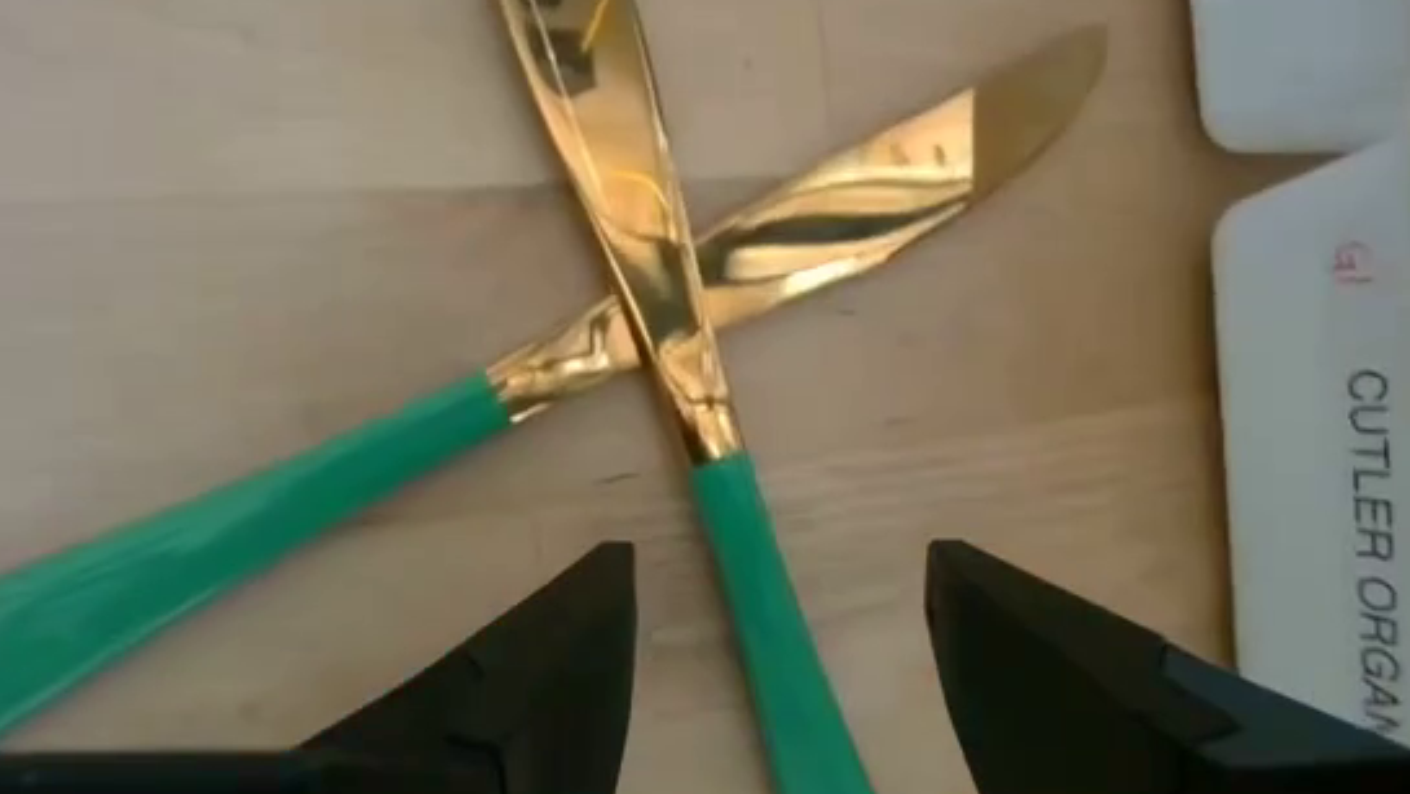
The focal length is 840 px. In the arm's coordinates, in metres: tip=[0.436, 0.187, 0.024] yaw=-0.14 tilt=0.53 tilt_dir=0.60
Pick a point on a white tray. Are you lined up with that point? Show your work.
White tray: at (1351, 353)
Spot straight below the gripper: (705, 559)
Error right in the image ≈ 0.099 m
Error up in the image ≈ 0.033 m
Image right, in the arm's axes = (cos(yaw), sin(yaw)) = (cos(-0.14), sin(-0.14)) = (0.990, -0.140)
Image up, in the arm's axes = (-sin(yaw), cos(yaw)) = (0.140, 0.990)
Move = error right · image right + error up · image up = 0.099 · (0.990, -0.140) + 0.033 · (0.140, 0.990) = (0.103, 0.019) m
Target = tip + move = (0.436, 0.187) + (0.103, 0.019) = (0.539, 0.206) m
Distance to move = √(0.103² + 0.019²) = 0.105 m
Lined up (within 0.02 m)? 0.105 ≥ 0.02, so no
